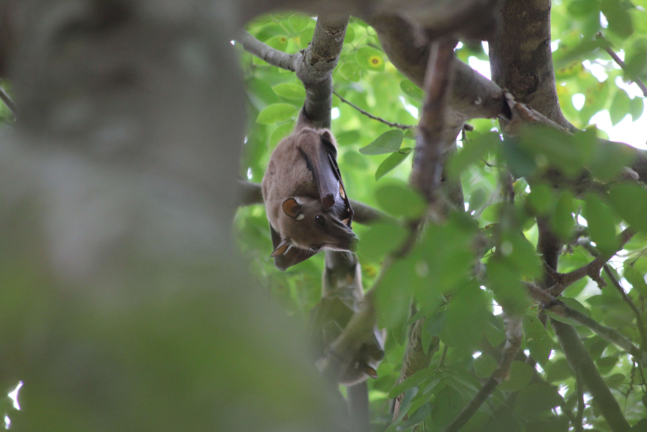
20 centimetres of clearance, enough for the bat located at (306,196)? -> Yes.
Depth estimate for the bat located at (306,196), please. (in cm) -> Maybe 68.3 centimetres.
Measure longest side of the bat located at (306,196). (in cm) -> 16.0 centimetres or so.
